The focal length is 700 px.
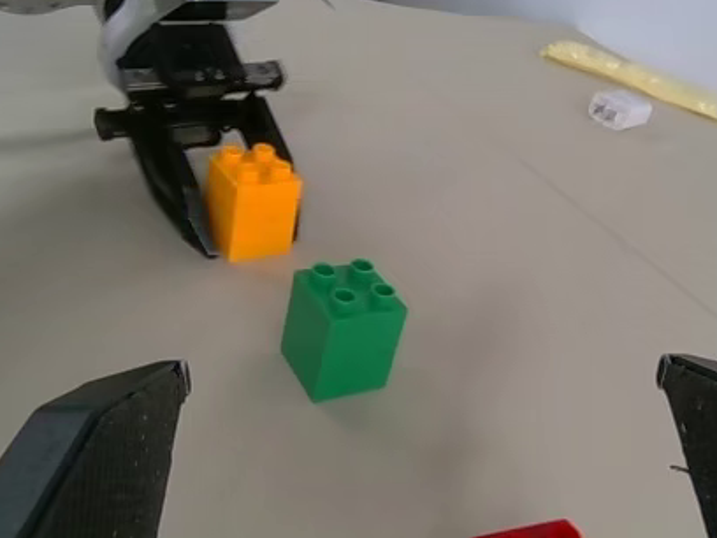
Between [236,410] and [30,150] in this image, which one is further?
[30,150]

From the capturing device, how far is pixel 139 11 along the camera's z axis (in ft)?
0.965

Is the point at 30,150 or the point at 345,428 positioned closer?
the point at 345,428

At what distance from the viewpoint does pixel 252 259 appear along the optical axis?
0.315 meters

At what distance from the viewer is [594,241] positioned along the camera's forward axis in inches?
16.13

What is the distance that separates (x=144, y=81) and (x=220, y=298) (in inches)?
3.96

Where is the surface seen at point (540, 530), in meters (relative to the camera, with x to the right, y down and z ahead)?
(0.047, 0.067, 0.172)

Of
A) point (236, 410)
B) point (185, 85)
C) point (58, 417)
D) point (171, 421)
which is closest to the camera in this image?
point (58, 417)

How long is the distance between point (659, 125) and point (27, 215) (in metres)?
0.560

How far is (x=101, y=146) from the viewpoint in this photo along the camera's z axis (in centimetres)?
37.2

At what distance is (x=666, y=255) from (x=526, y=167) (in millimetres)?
117

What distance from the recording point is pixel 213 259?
1.012 ft

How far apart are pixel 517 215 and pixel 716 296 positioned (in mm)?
122

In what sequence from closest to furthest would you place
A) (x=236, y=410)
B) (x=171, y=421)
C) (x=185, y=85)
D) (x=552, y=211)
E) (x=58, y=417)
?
(x=58, y=417), (x=171, y=421), (x=236, y=410), (x=185, y=85), (x=552, y=211)

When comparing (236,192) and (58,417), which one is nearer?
(58,417)

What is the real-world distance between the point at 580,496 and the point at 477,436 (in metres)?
0.042

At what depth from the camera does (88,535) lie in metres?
0.068

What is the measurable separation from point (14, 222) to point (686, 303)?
1.094 feet

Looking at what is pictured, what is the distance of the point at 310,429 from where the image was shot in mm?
237

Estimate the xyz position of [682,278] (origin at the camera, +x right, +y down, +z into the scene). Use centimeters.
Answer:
(18.9, 0.5, 39.4)

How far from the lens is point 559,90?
0.671 metres

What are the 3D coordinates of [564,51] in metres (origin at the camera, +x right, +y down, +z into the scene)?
(0.226, -0.236, 0.761)

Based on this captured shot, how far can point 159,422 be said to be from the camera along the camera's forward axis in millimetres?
91
